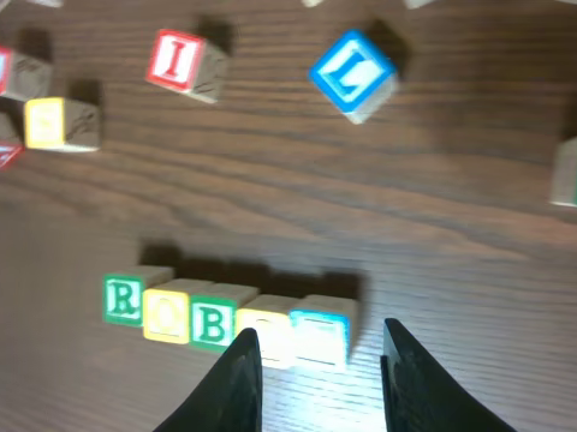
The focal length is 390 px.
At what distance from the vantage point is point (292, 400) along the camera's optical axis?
23.6 centimetres

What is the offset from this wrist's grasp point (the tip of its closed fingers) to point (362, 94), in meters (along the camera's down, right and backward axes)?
(-0.092, 0.030, -0.088)

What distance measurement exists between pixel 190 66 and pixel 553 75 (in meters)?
0.18

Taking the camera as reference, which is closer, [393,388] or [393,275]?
[393,388]

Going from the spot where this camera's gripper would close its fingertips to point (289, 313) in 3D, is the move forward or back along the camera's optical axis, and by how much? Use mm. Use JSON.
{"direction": "forward", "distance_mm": 108}

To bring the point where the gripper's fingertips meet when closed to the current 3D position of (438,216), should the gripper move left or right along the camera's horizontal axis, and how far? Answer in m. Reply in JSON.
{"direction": "right", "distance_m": 0.074}

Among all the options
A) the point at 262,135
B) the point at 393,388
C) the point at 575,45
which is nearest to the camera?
the point at 393,388

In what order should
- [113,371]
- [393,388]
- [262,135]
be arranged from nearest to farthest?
[393,388] < [262,135] < [113,371]

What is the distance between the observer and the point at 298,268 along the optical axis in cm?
23.1

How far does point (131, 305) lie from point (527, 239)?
0.22m

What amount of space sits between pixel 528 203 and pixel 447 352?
88 mm

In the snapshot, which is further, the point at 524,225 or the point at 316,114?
the point at 316,114

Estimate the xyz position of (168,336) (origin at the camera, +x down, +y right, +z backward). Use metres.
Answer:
(0.069, -0.068, -0.228)

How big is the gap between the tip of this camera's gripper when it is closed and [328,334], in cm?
10.4

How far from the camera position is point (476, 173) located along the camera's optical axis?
19.5 cm

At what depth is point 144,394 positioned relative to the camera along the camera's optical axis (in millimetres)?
275

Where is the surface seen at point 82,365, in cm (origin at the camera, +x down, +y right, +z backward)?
(11.0, -15.0, -29.2)

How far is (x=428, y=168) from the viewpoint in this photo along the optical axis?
7.97 inches

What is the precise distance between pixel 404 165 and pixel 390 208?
25 millimetres

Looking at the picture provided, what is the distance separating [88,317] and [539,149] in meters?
0.31

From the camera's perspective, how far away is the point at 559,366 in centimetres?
18.6

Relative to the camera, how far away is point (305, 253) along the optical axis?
0.23m

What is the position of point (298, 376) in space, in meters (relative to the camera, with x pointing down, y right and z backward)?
(0.097, 0.007, -0.234)

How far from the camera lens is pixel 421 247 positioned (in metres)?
0.21

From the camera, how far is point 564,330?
18.4 centimetres

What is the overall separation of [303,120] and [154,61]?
8.9cm

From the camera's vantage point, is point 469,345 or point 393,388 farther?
point 469,345
